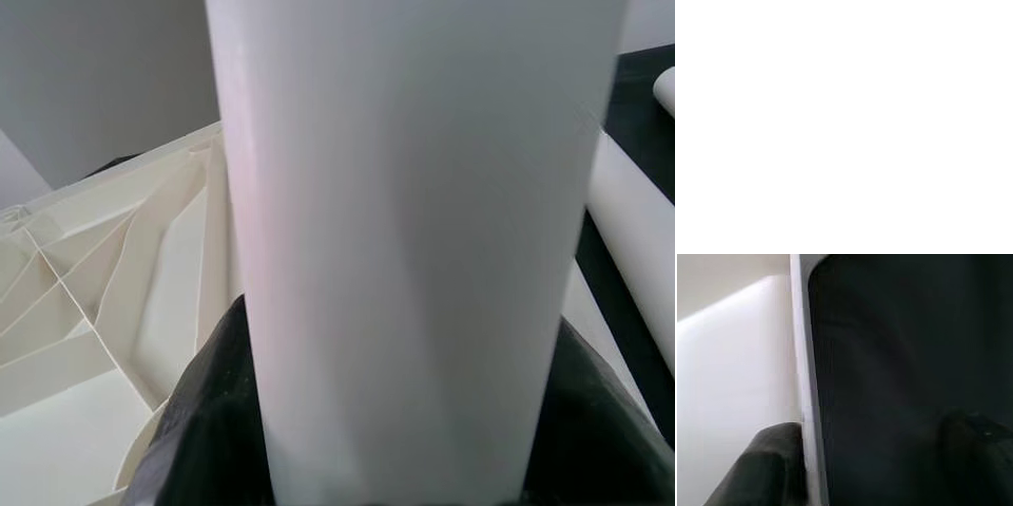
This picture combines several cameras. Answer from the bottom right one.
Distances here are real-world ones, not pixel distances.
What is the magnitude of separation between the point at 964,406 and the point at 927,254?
0.208 feet

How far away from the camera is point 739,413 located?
12.4 cm

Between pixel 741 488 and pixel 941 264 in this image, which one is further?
pixel 941 264

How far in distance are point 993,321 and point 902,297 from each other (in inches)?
1.24

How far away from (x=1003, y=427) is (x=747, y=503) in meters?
0.052

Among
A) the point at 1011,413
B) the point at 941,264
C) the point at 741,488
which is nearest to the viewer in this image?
the point at 741,488

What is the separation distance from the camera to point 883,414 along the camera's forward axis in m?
0.123

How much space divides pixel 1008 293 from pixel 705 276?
103 millimetres

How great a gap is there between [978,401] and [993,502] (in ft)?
0.194

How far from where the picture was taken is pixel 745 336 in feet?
0.449

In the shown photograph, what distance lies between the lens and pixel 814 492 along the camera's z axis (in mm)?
78

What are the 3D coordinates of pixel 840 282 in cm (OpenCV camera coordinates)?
(-0.2, -3.6, 15.2)

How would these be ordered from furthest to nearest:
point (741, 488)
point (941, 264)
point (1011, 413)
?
point (941, 264) → point (1011, 413) → point (741, 488)

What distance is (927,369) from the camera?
130mm

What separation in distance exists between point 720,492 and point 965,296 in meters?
0.109

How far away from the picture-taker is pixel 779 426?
9.6 centimetres

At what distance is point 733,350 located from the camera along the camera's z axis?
0.446ft

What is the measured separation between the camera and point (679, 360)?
140 millimetres

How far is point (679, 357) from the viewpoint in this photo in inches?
5.52

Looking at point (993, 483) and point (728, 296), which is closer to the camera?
point (993, 483)

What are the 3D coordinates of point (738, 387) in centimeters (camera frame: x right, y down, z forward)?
(-3.3, 0.3, 12.8)

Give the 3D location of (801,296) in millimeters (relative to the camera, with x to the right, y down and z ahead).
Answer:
(-12, -23, 116)
